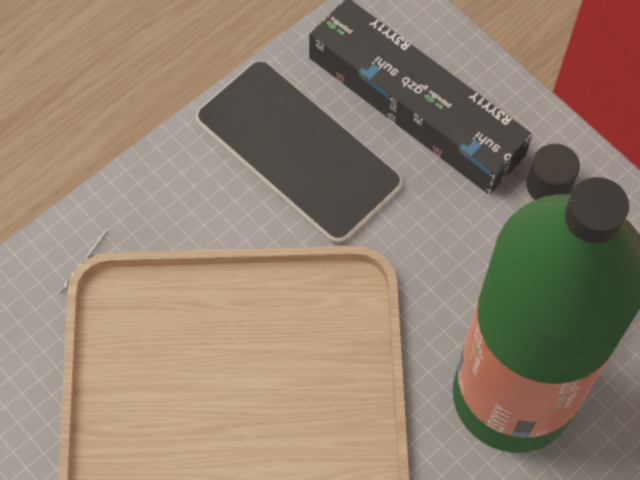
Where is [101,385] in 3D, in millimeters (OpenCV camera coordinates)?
(-156, 104, 951)

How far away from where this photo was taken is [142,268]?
989 millimetres

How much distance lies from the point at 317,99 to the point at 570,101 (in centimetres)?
80.5

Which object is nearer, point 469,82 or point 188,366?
point 188,366

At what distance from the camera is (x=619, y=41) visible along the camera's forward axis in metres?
1.598

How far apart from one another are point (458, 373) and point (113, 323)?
254mm

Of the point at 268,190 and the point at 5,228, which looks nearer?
the point at 268,190

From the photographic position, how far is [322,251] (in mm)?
981

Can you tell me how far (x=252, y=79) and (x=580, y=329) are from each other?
421mm

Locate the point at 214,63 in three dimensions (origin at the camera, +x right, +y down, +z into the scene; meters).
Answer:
(-0.158, -0.265, 1.997)

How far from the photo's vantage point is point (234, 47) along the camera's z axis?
200.9 cm

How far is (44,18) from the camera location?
2.028 m

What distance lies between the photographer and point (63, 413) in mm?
929

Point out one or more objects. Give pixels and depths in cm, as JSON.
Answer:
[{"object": "phone", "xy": [299, 151], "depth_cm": 102.4}, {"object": "cylinder", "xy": [552, 171], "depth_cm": 98.5}]

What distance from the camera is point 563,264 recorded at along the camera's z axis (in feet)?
2.286

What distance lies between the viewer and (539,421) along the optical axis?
0.866 m

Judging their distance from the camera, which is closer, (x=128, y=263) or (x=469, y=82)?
(x=128, y=263)

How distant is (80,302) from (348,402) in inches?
8.27
